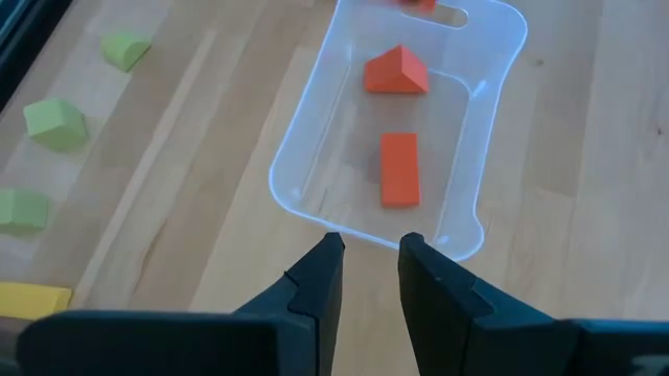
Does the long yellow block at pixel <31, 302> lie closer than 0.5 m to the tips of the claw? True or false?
true

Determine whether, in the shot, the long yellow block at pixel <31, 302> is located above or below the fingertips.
below

